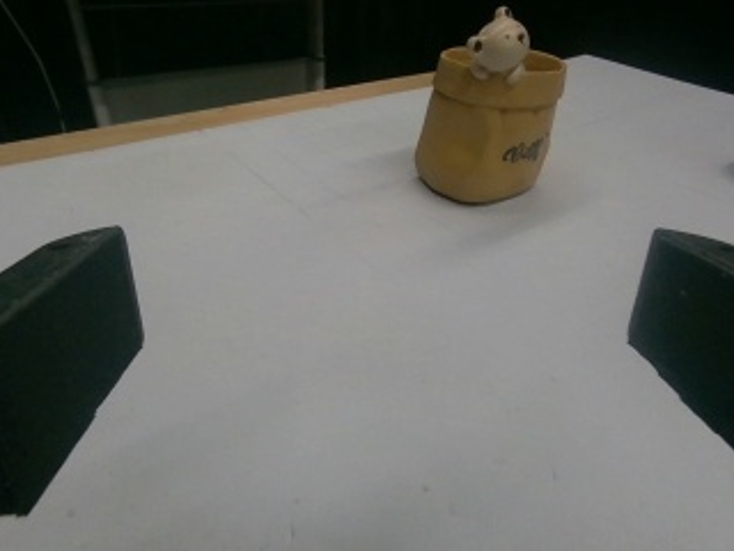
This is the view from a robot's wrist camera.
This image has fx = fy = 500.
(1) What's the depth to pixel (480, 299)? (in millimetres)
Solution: 233
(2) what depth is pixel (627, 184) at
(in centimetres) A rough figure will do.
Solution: 34
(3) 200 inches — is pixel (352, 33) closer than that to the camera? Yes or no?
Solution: Yes
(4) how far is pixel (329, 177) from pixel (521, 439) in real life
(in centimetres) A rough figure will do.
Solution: 22
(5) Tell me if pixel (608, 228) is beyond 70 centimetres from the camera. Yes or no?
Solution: No
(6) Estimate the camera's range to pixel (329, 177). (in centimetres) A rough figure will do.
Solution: 33
